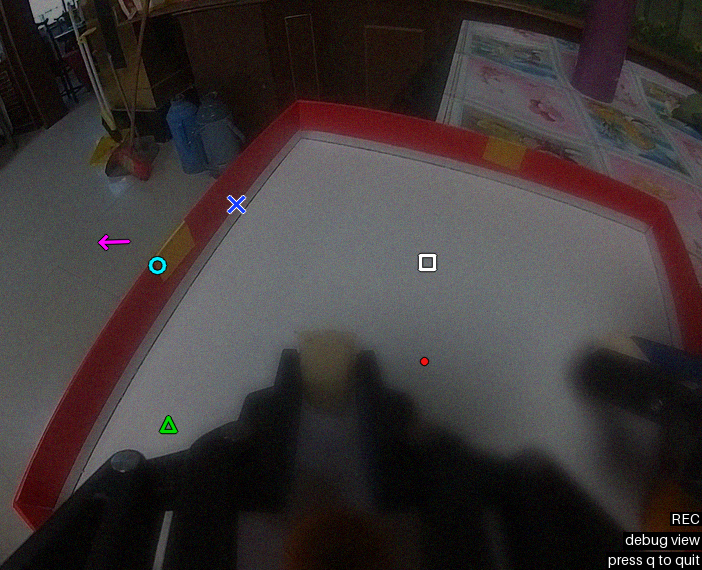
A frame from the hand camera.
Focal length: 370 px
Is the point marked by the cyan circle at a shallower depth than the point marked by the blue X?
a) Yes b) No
a
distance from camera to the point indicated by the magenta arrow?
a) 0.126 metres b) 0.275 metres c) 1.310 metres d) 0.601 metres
c
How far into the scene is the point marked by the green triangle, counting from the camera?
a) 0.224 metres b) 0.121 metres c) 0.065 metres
b
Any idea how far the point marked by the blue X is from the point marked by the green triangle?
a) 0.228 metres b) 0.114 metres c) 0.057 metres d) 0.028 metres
b
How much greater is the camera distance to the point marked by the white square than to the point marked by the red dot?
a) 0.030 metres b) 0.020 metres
a
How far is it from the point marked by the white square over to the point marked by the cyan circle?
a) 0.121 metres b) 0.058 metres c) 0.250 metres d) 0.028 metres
a
